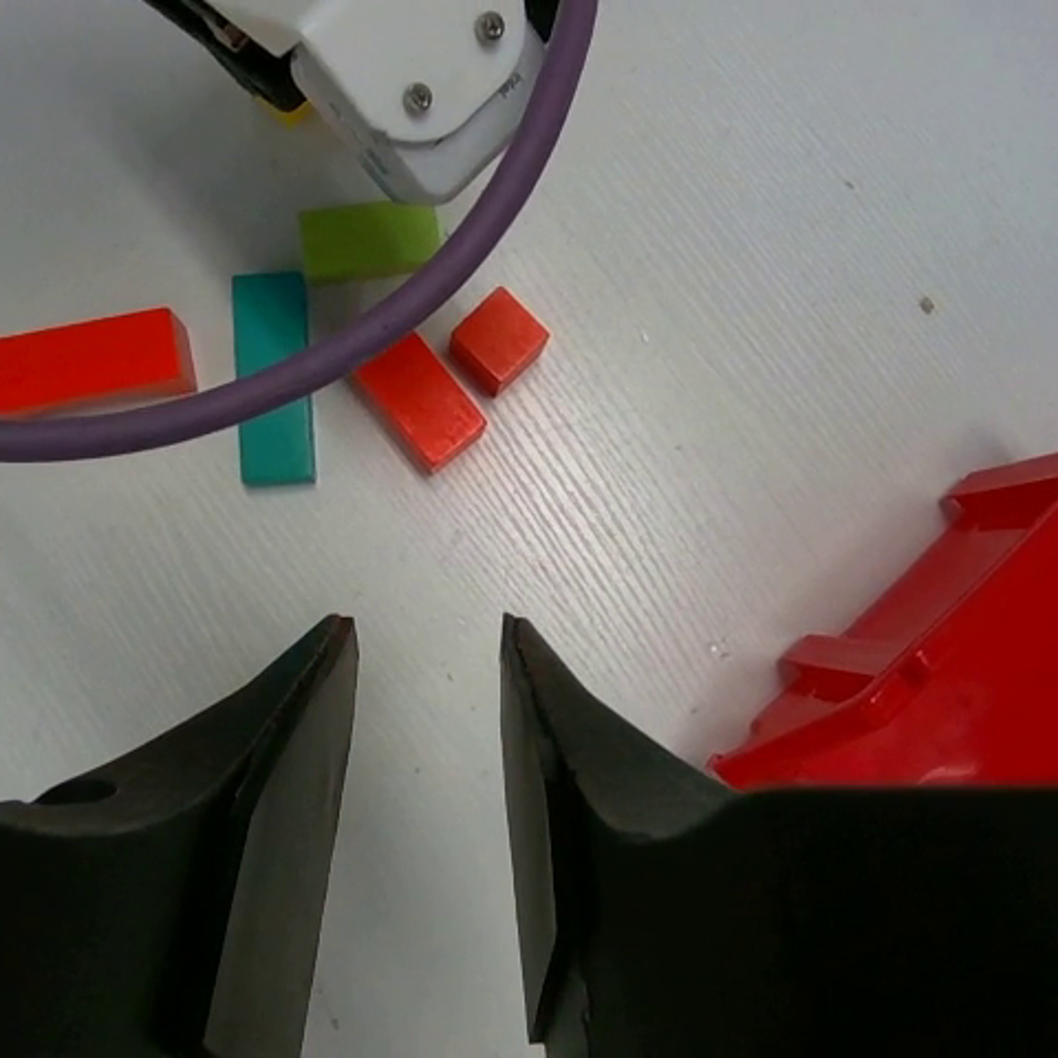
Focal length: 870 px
**Question:** To set a cup down right next to the teal bar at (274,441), which side of the image should it go on, right or left?
**Answer:** Left

**Question:** If the small red cube at (499,340) should be pushed toward the teal bar, do the fingers go on its right or left side in the camera image?
**Answer:** Right

**Question:** Name the side of the red block at (122,358) where the small red cube at (499,340) is, right or left.
**Answer:** Right

**Question:** Suppose the image is cut down the middle and the two halves trade places. Would the red block at (122,358) then sit in the left-hand half?
**Answer:** No

**Question:** If the robot grabbed at the view's centre and missed the red plastic bin at (1008,662), on which side of the red plastic bin at (1008,662) did that attempt land, left or right?
**Answer:** Left

